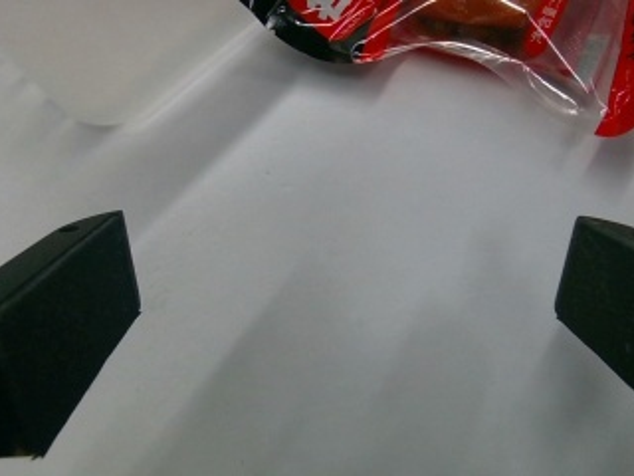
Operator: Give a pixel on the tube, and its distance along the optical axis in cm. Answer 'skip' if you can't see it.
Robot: skip
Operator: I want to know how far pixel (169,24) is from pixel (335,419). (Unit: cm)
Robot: approximately 14.4 cm
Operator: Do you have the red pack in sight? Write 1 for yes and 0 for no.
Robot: 1
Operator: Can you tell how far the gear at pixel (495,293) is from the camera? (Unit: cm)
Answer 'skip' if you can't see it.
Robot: skip
